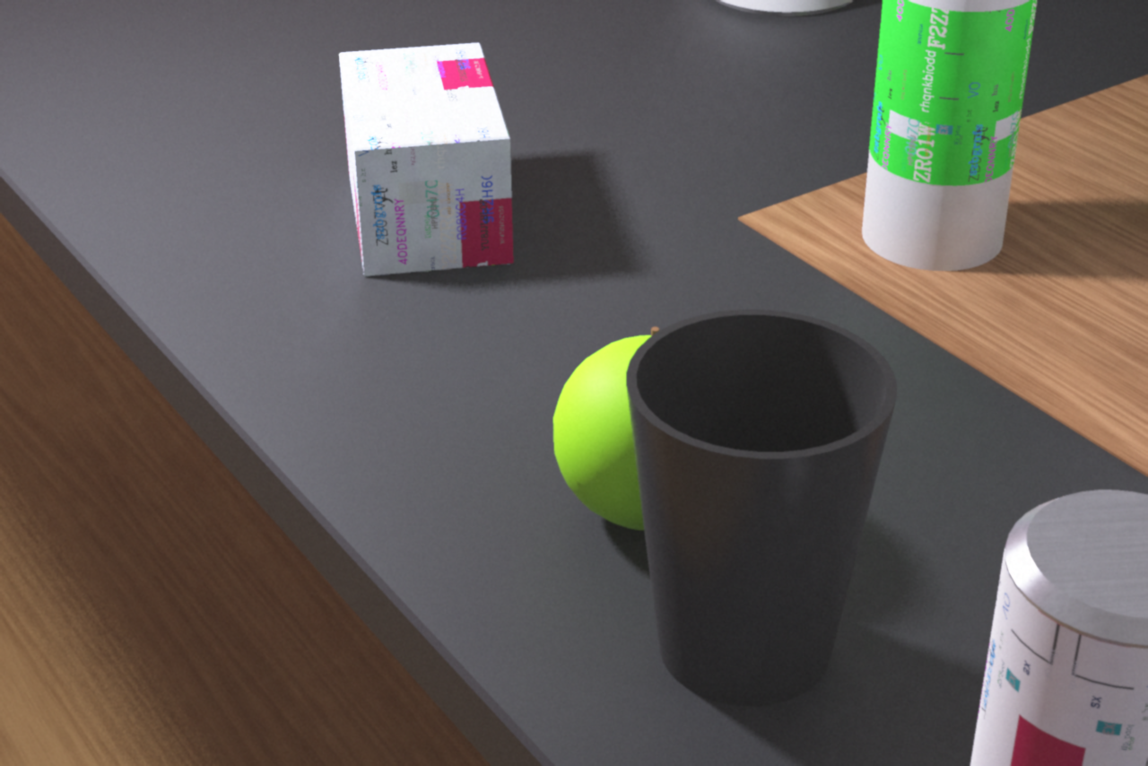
How much distance separates the camera from the spot at pixel (x=1051, y=448), in cm? A rough figure will do.
Answer:
67 centimetres
what's the real distance the spot at pixel (x=960, y=578) to the box seen at (x=427, y=160)
[cm] A rough figure will do.
Answer:
28 centimetres
How far into the scene is the box seen at (x=427, y=160), counting from the camera, in cm? A rough figure will do.
Answer:
75 centimetres
The spot at pixel (x=73, y=525): how much farther than the spot at pixel (x=429, y=24), in cm? A rough figure will do.
Answer:
64 centimetres
what depth is the spot at pixel (x=834, y=434) at
[cm] A rough figure will do.
Answer:
56 centimetres
How far does the camera sit from the spot at pixel (x=960, y=578), in cm? A rough figure will do.
Answer:
61 centimetres
